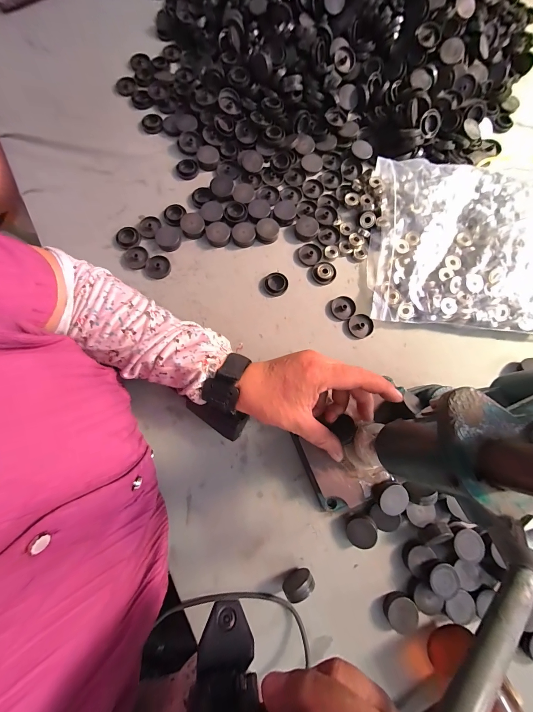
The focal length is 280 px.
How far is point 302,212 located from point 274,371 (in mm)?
274

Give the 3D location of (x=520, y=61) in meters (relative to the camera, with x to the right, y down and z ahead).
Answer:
(0.421, -0.489, 0.469)

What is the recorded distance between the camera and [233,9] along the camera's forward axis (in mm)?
454

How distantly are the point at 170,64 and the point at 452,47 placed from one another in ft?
1.430

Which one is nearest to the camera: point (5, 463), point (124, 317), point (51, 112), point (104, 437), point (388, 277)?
point (5, 463)

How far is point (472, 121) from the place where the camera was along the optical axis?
1.382 feet

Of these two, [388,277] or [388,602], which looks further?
[388,277]

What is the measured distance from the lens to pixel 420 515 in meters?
0.311

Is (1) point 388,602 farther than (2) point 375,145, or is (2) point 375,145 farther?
(2) point 375,145

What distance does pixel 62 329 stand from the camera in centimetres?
27.6

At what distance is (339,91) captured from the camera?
17.33 inches

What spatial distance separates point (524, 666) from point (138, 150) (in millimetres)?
806

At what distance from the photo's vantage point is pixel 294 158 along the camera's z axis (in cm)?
43.1

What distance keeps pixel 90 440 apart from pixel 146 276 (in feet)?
0.827

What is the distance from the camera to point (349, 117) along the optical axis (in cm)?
44.4

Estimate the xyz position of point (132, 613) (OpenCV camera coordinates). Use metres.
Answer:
(-0.105, 0.203, 0.223)

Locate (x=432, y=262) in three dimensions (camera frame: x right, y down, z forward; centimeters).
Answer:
(22.6, -12.7, 38.3)

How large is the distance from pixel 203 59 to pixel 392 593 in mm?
800

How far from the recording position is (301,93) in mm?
428

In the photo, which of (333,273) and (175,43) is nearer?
(333,273)

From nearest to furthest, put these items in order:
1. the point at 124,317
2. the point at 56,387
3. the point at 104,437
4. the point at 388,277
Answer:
the point at 56,387 < the point at 104,437 < the point at 124,317 < the point at 388,277

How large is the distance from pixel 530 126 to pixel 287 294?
50.6 cm

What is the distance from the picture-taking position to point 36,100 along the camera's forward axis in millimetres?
438
